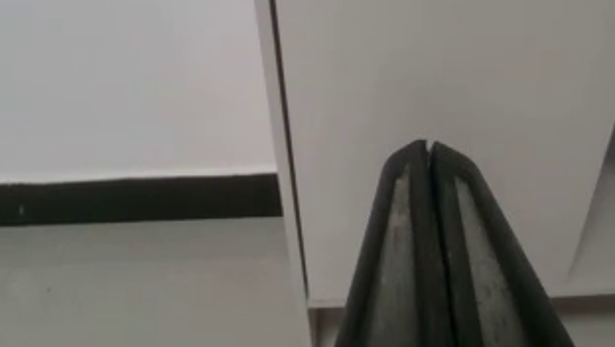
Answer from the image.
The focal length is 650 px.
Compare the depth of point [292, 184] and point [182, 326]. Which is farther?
point [182, 326]
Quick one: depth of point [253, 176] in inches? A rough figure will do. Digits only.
32
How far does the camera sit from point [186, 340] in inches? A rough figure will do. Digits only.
29
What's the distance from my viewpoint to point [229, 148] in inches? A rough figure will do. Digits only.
31
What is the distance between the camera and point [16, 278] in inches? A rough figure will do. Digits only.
32
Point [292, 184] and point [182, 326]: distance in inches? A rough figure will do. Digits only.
14
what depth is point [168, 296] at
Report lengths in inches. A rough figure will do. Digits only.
31
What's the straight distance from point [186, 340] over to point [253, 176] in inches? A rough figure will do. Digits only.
8
